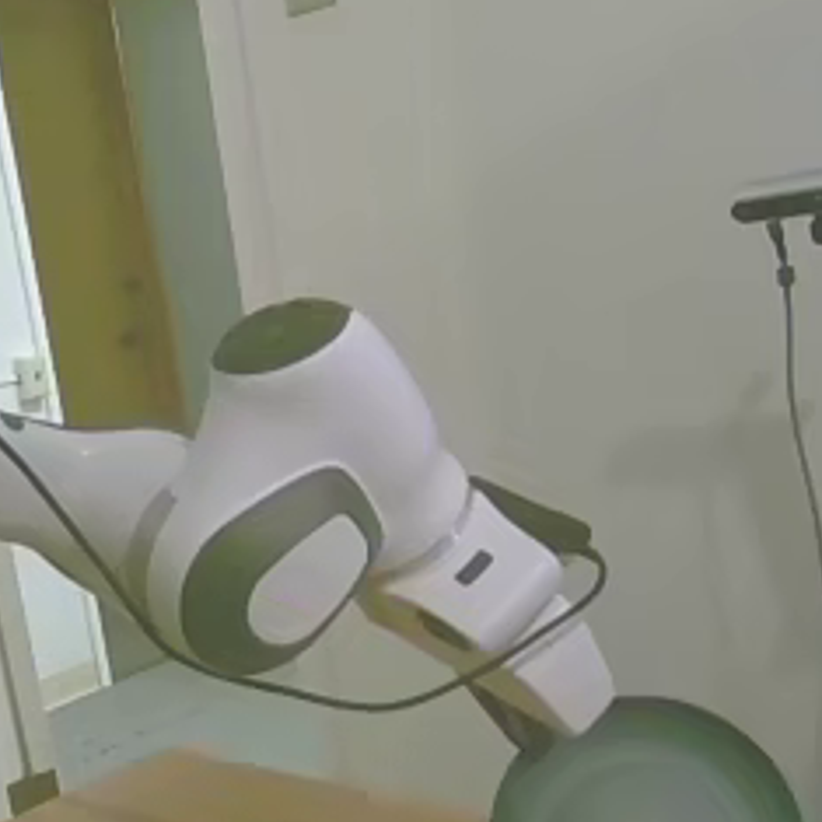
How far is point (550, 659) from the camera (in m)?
0.693
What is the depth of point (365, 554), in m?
0.646
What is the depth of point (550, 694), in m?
0.698
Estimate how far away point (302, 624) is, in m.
0.638
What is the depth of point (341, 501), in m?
0.629
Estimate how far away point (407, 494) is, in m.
0.668
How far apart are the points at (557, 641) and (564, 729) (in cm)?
5.0
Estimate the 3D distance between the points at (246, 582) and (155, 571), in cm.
4.7
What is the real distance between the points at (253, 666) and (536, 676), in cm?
14.8
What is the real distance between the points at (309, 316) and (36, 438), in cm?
14.7
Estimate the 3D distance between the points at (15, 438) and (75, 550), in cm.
6.6
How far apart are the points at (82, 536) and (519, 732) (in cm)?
29.4
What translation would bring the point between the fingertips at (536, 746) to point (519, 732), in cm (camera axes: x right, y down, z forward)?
-1.5, -1.3, -3.7
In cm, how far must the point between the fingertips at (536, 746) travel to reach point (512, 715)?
6.1
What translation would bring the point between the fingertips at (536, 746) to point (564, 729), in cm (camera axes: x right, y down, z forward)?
-0.4, -2.6, -14.9
